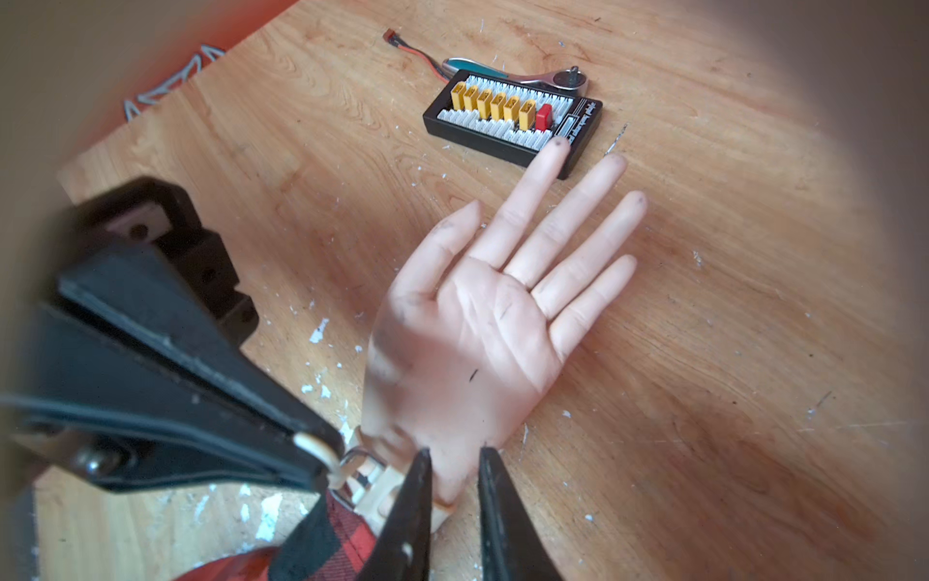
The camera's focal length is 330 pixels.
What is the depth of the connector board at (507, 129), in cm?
30.0
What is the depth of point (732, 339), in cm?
19.0
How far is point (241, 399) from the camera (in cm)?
7.9
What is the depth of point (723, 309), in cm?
19.8
